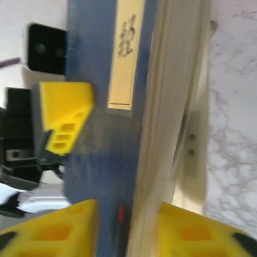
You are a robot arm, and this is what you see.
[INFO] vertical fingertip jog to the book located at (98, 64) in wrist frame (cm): 5.6 up
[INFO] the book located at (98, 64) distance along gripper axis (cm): 5.6
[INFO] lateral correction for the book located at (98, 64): left
